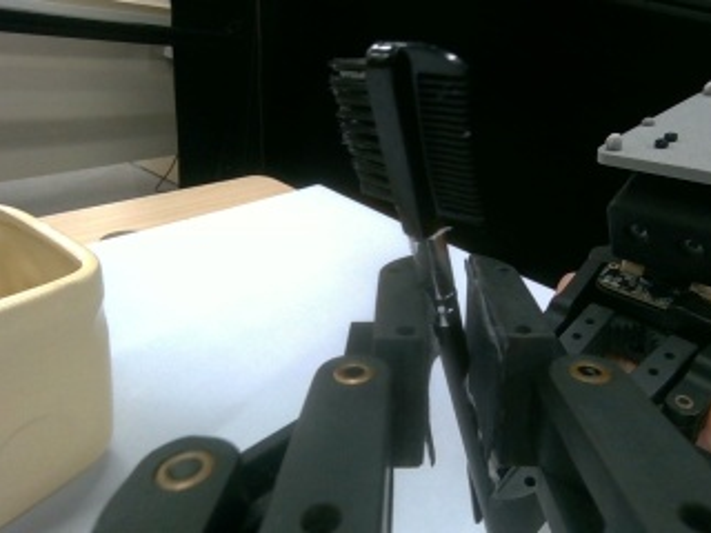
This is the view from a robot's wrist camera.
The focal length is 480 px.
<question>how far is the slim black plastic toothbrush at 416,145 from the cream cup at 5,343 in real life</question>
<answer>In the real scene, the cream cup at 5,343 and the slim black plastic toothbrush at 416,145 are separated by 0.169 m, point to point.</answer>
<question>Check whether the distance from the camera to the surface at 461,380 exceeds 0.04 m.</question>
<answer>Yes</answer>
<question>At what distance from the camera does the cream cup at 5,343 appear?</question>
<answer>The z-distance from the camera to the cream cup at 5,343 is 0.177 m.</answer>
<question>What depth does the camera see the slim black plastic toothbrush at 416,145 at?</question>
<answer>The distance from the camera to the slim black plastic toothbrush at 416,145 is 0.080 m.</answer>
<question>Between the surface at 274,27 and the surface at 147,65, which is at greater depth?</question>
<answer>Between the surface at 274,27 and the surface at 147,65, the more distant from the lens is the surface at 147,65.</answer>
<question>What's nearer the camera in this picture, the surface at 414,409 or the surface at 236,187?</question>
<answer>Of the two, the surface at 414,409 and the surface at 236,187, the one nearest the camera is the surface at 414,409.</answer>
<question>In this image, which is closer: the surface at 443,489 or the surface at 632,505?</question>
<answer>Between the surface at 443,489 and the surface at 632,505, the lens is nearest to the surface at 632,505.</answer>
